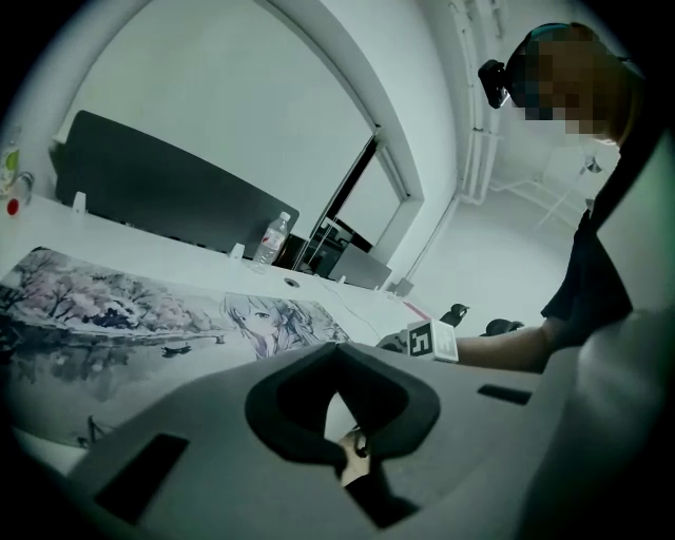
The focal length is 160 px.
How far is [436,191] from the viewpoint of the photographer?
1564 millimetres

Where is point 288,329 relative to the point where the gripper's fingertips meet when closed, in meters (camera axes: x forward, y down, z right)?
(0.250, 0.098, -0.125)

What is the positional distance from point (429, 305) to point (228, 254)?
2.64 m

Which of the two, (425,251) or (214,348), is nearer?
(214,348)

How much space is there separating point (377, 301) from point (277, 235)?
848 mm

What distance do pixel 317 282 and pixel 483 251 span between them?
2.68 m

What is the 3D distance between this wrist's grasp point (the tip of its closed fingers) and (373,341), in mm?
497

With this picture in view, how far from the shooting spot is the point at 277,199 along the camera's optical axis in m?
0.50

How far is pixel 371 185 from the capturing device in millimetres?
1136

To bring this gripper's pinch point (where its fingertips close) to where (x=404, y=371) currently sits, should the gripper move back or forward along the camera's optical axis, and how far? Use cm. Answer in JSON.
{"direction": "back", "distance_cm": 4.6}

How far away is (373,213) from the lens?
133.8 centimetres

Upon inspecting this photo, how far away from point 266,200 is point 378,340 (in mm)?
635

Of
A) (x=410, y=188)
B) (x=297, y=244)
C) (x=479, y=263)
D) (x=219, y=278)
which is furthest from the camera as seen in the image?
(x=479, y=263)

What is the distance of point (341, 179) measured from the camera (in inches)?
34.20

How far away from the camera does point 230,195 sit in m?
0.40

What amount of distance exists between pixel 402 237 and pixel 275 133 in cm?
134.3

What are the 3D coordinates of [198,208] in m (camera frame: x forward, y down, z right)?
(0.356, -0.167, -0.395)

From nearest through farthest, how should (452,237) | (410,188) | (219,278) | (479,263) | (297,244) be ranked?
(219,278) → (297,244) → (410,188) → (479,263) → (452,237)

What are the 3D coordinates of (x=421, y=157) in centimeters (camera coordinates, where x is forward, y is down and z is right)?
(103.6, -86.7, 66.7)

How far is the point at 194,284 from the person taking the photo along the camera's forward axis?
288mm

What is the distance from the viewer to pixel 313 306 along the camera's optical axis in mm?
538

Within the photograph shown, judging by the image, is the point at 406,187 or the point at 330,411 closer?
the point at 330,411

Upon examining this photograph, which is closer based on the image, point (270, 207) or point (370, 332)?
point (270, 207)

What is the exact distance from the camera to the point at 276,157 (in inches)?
22.98

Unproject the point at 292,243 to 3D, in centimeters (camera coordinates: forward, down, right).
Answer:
(108.2, -16.4, -31.0)

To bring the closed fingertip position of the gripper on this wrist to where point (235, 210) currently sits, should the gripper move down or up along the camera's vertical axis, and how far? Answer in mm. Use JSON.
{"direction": "up", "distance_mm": 228}

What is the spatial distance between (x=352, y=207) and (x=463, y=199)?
248.6 centimetres
